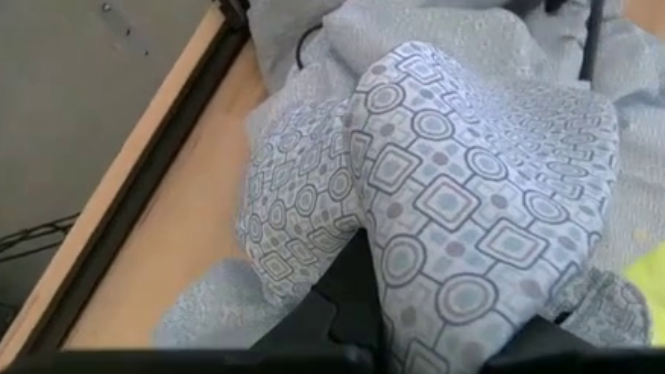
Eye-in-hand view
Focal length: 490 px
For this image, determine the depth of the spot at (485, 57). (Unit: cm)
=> approx. 33.5 centimeters
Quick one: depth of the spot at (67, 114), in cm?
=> approx. 121.8 centimeters
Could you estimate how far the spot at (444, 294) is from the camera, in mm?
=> approx. 72 millimeters
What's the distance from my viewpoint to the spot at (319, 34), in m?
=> approx. 0.388 meters
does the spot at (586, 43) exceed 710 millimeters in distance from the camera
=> no
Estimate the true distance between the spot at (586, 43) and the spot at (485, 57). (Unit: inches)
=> approx. 4.3 inches
